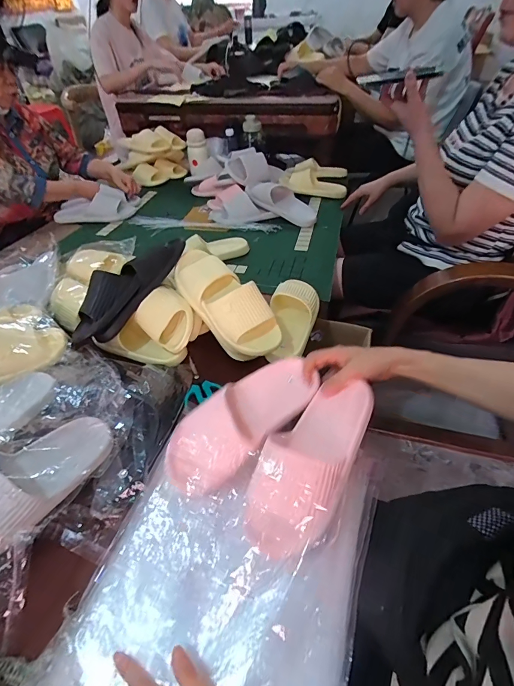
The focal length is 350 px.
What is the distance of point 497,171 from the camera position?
2.380ft

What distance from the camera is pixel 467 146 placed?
0.819 metres

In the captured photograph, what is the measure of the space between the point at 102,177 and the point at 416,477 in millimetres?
1676

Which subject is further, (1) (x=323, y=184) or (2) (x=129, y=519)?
(1) (x=323, y=184)

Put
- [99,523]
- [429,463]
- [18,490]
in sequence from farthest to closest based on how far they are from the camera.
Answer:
[429,463]
[99,523]
[18,490]

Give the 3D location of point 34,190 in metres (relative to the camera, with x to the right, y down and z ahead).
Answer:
(-0.807, -0.551, 1.277)

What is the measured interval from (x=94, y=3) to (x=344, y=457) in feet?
8.923

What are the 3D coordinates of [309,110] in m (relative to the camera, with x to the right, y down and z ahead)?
(0.218, -0.964, 1.462)

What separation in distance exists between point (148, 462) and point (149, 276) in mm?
386

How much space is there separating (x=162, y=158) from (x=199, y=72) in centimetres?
68.1

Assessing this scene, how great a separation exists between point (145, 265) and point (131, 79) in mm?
1742

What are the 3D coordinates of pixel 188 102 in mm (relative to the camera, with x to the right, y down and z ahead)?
(-306, -1074, 1573)

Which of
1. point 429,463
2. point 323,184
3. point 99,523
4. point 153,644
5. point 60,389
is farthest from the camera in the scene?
point 323,184

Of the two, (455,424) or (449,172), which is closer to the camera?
(449,172)

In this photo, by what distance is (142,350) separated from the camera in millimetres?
753

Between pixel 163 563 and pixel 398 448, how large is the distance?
93.4cm

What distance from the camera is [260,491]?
436 mm

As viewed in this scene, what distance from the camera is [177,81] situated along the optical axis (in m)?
1.839

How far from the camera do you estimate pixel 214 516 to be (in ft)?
1.559

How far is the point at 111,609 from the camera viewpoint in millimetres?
431

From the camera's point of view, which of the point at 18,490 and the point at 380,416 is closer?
the point at 18,490

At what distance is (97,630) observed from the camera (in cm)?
41.6

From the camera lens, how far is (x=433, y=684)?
0.294 metres
